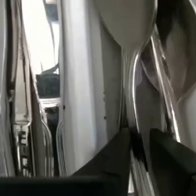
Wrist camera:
| the spoon handle @ 132,127 from fingertips, gripper axes | left: 0.4 centimetres, up: 1.1 centimetres, back: 0.8 centimetres |
